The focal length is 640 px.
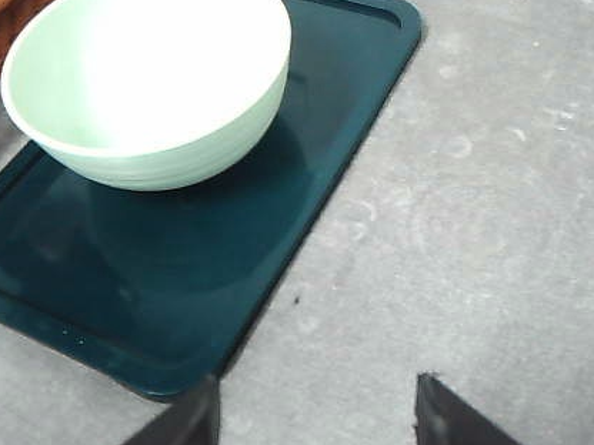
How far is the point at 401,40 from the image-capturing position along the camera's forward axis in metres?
0.368

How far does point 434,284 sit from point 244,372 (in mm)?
92

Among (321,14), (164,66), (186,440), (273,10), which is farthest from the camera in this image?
(321,14)

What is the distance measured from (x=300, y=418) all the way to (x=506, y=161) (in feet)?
0.533

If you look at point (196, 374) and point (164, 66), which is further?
point (164, 66)

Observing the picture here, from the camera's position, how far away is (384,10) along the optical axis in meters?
0.385

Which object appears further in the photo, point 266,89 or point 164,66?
point 164,66

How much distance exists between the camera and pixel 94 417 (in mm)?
267

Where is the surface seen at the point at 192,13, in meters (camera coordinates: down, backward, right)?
(-0.109, -0.343, -0.055)

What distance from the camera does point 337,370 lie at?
0.876 feet

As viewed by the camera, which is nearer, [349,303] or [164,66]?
[349,303]

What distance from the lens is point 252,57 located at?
330mm

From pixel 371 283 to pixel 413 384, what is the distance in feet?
0.165

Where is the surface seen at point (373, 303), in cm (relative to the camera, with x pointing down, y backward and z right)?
(3.6, -28.3, 3.4)

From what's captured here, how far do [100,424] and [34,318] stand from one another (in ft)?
0.191

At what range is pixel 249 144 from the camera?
0.981 ft

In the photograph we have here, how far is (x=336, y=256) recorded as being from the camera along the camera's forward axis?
11.78 inches

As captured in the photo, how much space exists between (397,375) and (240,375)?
6.6 cm

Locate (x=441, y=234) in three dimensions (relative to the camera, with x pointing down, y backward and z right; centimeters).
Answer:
(0.6, -30.0, 6.8)

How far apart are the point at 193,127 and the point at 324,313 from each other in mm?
128

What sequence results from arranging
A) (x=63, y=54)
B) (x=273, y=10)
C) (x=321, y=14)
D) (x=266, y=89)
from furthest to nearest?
(x=321, y=14), (x=63, y=54), (x=273, y=10), (x=266, y=89)

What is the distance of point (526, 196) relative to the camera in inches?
12.08

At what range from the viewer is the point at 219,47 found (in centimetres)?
34.4
